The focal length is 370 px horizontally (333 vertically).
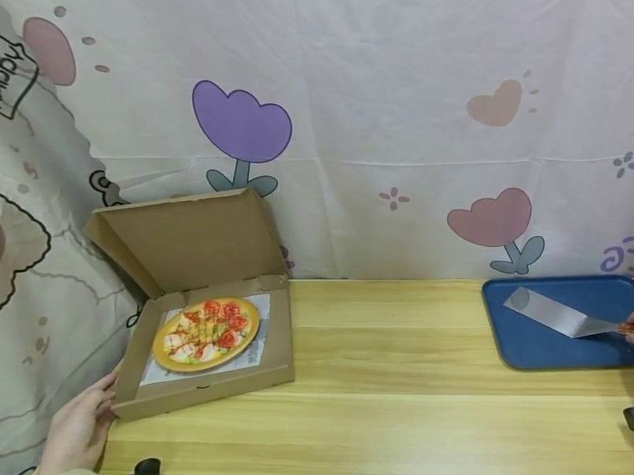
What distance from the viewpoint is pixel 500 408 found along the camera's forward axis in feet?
1.56

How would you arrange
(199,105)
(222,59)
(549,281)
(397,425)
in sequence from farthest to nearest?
(549,281)
(199,105)
(222,59)
(397,425)

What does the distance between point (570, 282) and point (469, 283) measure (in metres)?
0.21

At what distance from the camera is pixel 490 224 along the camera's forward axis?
24.29 inches

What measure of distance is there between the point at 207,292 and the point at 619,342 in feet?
2.52

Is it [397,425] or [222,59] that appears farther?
[222,59]

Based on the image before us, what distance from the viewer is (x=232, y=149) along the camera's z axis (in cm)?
63.7

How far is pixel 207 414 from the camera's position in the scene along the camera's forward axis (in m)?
0.58

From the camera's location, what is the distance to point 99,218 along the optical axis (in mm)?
673

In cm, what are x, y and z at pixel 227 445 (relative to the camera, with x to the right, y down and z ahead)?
(-11.8, 31.6, 53.7)

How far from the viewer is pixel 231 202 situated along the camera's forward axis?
660 millimetres

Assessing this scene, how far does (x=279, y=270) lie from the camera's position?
79.6 cm

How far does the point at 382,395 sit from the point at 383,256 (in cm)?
28.6

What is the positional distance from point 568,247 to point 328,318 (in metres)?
0.48

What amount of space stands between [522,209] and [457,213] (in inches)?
4.53

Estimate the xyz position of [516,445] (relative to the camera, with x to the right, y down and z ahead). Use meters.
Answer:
(0.256, 0.304, 0.431)

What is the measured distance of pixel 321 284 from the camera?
77.1 centimetres

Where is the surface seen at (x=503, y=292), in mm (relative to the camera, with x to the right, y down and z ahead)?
(354, 117, 654)

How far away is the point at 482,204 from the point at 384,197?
0.17 metres

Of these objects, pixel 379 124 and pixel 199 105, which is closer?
pixel 379 124

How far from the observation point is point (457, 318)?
63.3cm

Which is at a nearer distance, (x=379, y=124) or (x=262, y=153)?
(x=379, y=124)

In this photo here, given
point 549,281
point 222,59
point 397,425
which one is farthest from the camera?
point 549,281
